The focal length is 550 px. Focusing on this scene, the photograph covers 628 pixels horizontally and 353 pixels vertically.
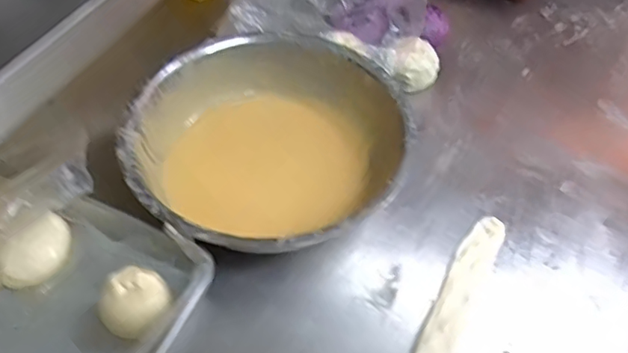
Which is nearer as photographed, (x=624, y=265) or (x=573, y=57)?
(x=624, y=265)

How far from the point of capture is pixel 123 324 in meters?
0.530

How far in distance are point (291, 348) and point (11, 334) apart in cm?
27.8

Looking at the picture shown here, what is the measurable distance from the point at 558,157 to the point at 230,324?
1.542ft

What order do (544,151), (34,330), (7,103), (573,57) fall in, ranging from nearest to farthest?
(34,330) < (7,103) < (544,151) < (573,57)

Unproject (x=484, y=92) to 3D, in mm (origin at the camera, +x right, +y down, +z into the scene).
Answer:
(260, -128, 837)

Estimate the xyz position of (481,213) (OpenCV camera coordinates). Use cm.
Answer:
(20.5, 4.5, 67.1)

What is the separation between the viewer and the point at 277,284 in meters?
0.610

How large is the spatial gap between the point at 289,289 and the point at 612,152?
1.651ft

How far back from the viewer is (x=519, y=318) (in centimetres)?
58.0

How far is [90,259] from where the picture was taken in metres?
0.591

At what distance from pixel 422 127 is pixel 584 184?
0.216m

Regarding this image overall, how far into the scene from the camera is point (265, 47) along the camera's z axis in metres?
0.719

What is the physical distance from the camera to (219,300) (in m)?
0.586

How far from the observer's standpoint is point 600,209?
0.667 meters

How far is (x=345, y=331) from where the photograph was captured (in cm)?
57.9

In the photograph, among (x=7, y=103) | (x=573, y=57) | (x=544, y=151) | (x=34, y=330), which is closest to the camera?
(x=34, y=330)

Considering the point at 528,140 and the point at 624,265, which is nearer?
the point at 624,265

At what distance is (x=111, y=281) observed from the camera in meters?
0.533

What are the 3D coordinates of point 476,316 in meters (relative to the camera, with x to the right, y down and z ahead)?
(0.169, 0.146, 0.571)

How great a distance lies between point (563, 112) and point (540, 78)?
7.4 cm

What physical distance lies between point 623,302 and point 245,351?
41.9cm
